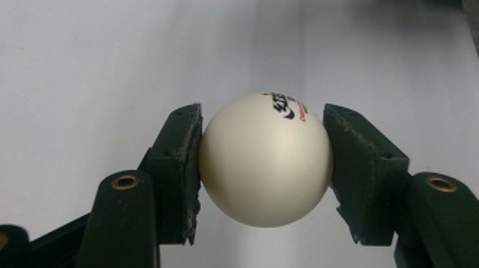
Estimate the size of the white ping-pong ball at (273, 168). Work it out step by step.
Real size: about 3.2 cm
Edge pixels: (218, 113), (312, 207)
Size in pixels = sqrt((312 - 218)^2 + (207 - 113)^2) = 133 px
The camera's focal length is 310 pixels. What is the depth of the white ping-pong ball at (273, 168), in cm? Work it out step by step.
Depth = focal length * real size / size in pixels = 310 * 3.2 / 133 = 7.5 cm
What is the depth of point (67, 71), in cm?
26.1
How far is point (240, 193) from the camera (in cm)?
7.0
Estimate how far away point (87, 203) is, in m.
0.209
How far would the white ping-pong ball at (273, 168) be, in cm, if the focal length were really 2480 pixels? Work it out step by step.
Depth = focal length * real size / size in pixels = 2480 * 3.2 / 133 = 59.7 cm
